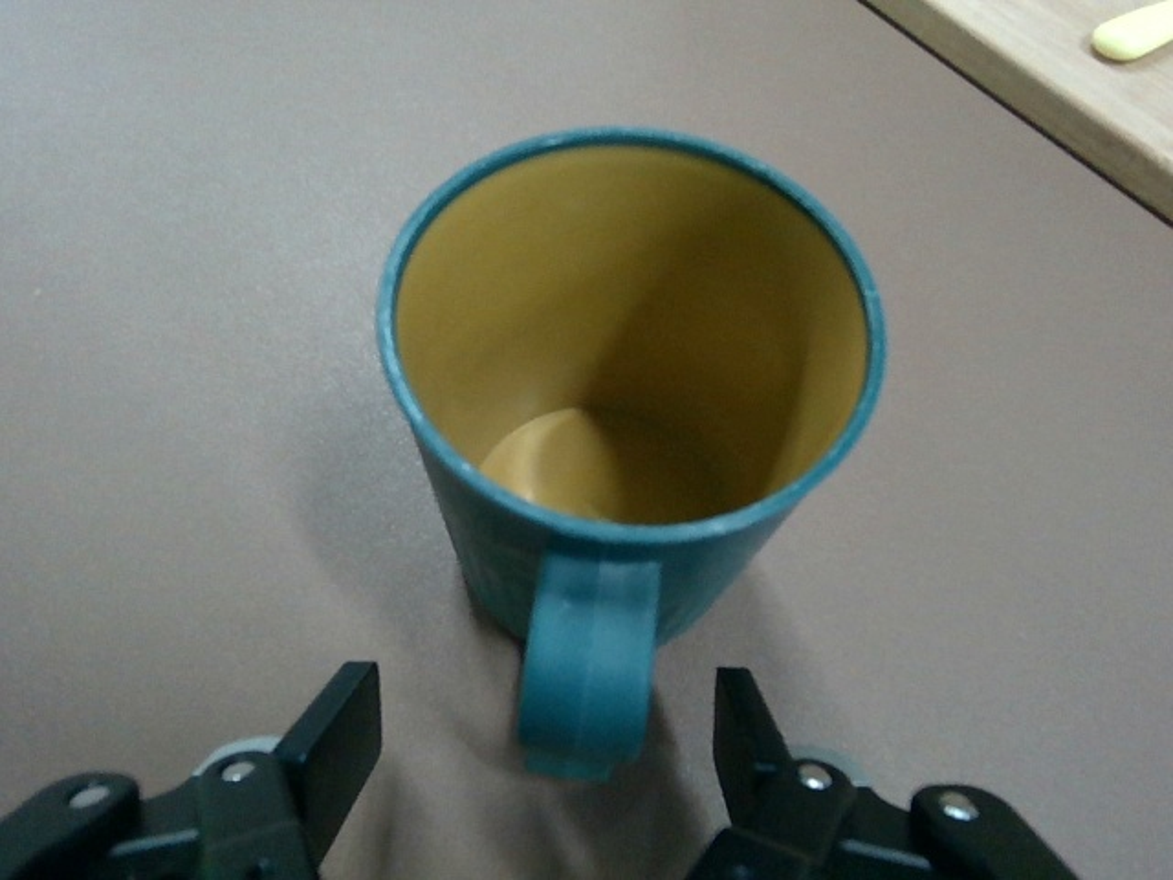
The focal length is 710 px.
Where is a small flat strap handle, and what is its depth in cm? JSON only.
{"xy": [587, 662], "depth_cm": 9.7}
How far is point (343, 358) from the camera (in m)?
0.22
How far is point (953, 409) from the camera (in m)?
0.23
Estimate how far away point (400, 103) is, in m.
0.28
